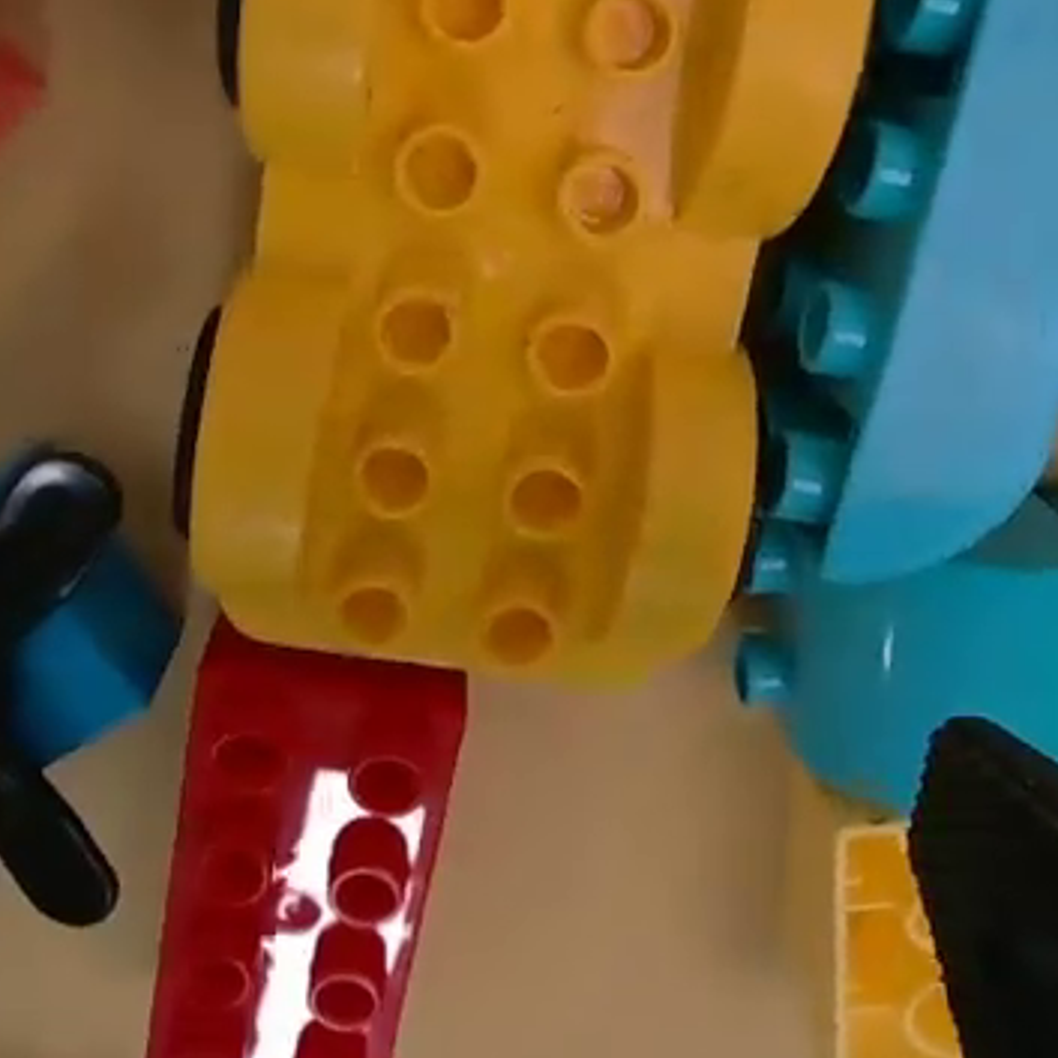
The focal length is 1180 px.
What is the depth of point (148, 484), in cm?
15.6
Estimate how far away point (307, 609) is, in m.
0.12
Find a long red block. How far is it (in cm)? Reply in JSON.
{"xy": [304, 870], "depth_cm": 14.5}
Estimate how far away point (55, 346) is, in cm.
15.2
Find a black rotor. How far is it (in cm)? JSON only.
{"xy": [7, 600], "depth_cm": 13.5}
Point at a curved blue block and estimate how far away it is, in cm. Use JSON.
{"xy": [1005, 256], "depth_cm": 11.1}
